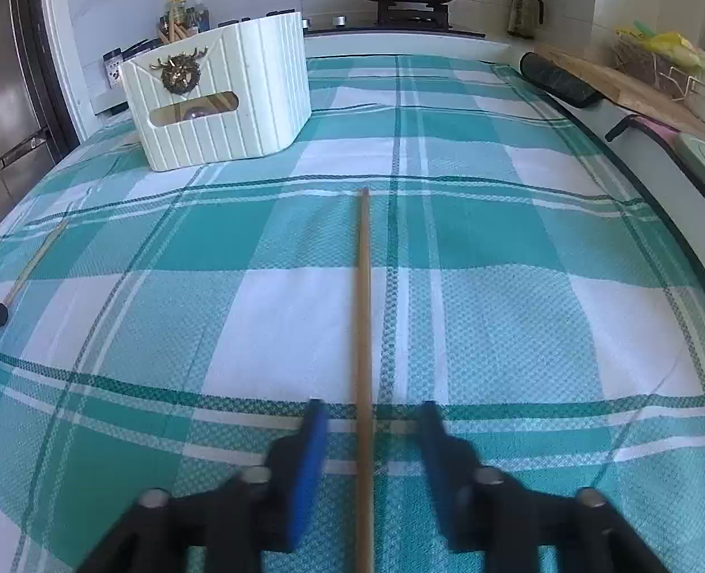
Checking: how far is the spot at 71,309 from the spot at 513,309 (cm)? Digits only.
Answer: 27.4
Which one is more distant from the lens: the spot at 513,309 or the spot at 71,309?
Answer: spot at 71,309
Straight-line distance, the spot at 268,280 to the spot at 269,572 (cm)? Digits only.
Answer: 13.8
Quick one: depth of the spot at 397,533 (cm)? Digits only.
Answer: 9.4
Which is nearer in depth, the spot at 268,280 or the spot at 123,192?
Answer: spot at 268,280
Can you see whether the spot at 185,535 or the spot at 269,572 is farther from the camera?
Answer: spot at 269,572
